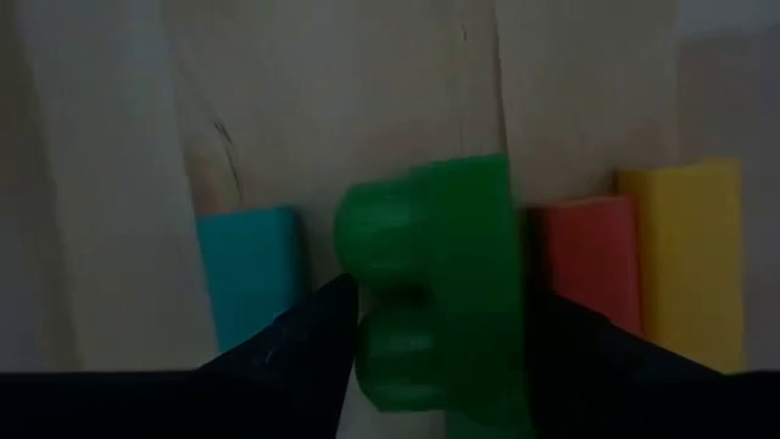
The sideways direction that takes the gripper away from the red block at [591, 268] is left.
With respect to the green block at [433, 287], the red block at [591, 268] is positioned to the right in the frame.
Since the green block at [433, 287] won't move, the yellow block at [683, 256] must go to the left in the image to meet it.
